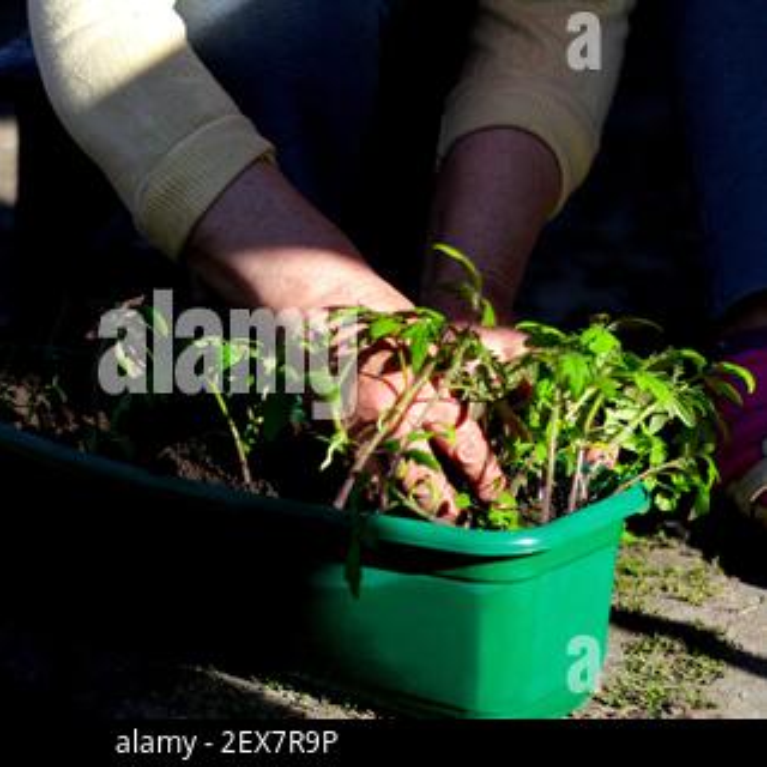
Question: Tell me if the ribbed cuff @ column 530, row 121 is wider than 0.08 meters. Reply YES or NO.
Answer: YES.

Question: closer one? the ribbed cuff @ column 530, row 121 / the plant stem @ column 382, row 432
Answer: The plant stem.

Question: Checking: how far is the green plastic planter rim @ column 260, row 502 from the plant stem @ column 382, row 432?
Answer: Approx. 0.09 meters.

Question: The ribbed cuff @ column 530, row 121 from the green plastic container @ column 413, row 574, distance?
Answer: Approx. 0.39 meters.

